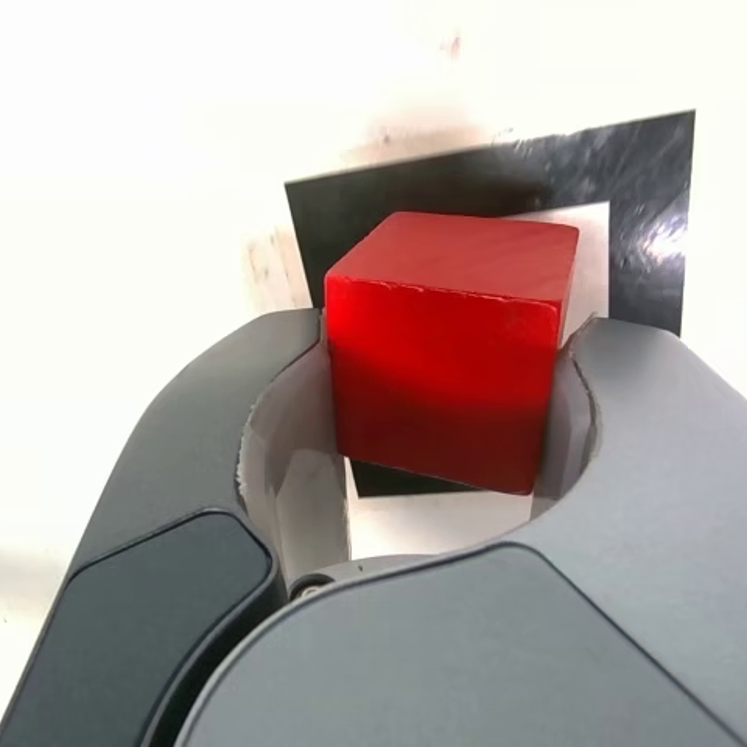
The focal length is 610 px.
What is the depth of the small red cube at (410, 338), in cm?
10.6
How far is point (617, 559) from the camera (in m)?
0.06
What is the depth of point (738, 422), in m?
0.08
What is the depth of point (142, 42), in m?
0.15
